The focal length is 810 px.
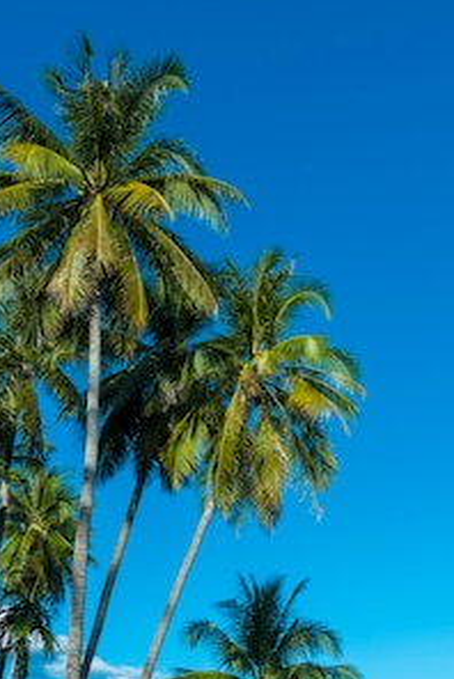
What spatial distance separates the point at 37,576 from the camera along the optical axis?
2227cm

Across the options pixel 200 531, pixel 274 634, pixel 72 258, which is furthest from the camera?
pixel 274 634

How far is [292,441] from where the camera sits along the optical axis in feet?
58.2

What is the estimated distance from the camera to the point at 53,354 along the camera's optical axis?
1793 centimetres

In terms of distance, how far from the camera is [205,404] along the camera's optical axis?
56.5ft

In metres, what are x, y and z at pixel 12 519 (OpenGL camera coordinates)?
(-6.31, -5.31, -23.69)

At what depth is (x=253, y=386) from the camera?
17153mm

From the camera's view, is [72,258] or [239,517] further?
[239,517]

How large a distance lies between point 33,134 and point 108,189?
165cm

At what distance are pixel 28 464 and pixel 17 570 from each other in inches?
142

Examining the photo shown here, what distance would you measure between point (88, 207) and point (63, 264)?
1.24 m

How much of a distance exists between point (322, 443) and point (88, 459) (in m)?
7.01

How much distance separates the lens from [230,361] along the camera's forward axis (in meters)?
17.7

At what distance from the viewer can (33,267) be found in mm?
14687

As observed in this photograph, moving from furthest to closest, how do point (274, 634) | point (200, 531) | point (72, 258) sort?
point (274, 634) → point (200, 531) → point (72, 258)

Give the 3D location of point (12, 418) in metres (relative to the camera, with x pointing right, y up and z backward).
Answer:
(-4.31, -1.60, -16.33)

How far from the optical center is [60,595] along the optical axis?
919 inches

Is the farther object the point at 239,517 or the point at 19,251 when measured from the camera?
the point at 239,517

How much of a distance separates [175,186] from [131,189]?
93cm

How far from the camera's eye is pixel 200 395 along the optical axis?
17407 mm

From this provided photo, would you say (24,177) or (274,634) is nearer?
(24,177)

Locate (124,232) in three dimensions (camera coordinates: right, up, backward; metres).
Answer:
(-1.76, 1.83, -14.26)

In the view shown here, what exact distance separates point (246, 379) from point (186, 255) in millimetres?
3284
